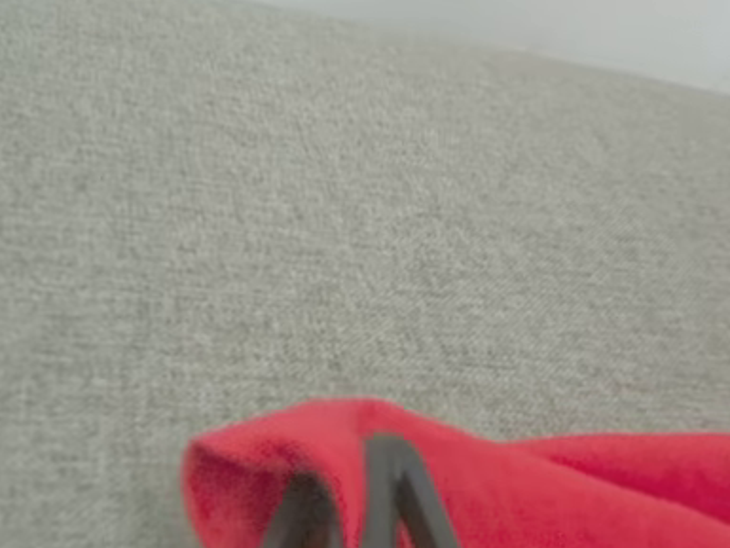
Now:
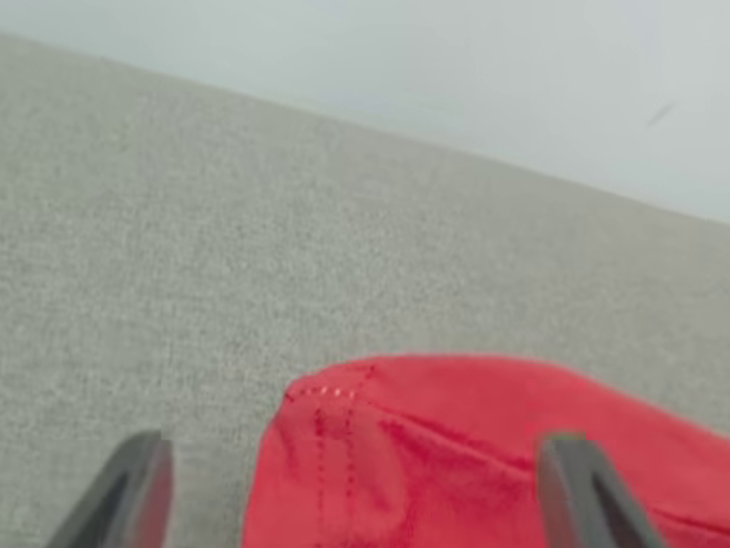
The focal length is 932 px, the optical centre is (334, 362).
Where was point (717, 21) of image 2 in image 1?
out of view
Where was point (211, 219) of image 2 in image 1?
[286, 351]
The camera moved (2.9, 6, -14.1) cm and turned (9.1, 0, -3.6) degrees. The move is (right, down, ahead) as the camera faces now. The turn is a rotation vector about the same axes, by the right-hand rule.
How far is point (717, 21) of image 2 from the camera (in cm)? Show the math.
Same point in image 1: out of view, so can't triangulate
Depth by eye ≈ 54.3 cm
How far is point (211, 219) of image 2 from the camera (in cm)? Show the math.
Same point in image 1: (286, 351)
Lens distortion: small
With the camera's turn undone = (286, 351) rotated by (-9.1, 0, 3.6) degrees = (282, 497)
Disparity in y = 497 - 219 = 278 px
Pixels from centre = 497 - 362 = 135 px
Depth = (focal length * move down - pixels from centre * move ahead) / disparity = (932 * 6 - 135 * (-14.1)) / 278 = (5592 - (-1903.5)) / 278 = 7495.5 / 278 = 27.0 cm
